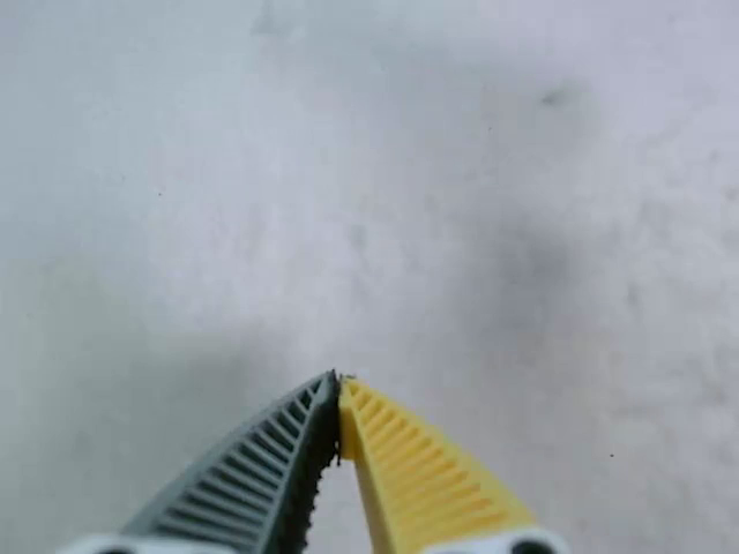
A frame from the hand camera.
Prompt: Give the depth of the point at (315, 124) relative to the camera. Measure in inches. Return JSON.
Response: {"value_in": 8.9}

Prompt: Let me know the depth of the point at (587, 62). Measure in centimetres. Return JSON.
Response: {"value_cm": 22.8}

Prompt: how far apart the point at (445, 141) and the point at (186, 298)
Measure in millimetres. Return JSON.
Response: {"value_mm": 122}

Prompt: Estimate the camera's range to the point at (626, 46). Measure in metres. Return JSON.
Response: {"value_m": 0.229}

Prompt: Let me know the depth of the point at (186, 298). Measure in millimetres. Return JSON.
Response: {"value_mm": 196}

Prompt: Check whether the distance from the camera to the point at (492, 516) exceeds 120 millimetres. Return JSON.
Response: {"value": false}

